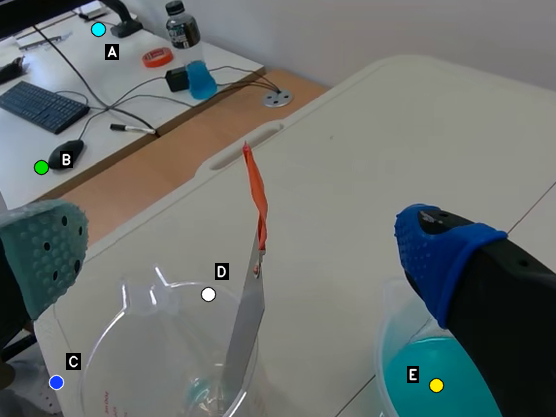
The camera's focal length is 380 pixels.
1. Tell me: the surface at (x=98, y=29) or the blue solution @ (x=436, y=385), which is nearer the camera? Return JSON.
{"value": "blue solution @ (x=436, y=385)"}
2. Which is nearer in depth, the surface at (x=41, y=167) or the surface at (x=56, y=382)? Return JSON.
{"value": "surface at (x=56, y=382)"}
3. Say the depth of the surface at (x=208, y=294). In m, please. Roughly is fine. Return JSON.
{"value_m": 0.22}
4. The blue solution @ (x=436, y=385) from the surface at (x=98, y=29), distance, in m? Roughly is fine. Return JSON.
{"value_m": 1.64}
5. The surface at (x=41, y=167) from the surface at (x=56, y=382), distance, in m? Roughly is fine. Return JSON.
{"value_m": 0.73}
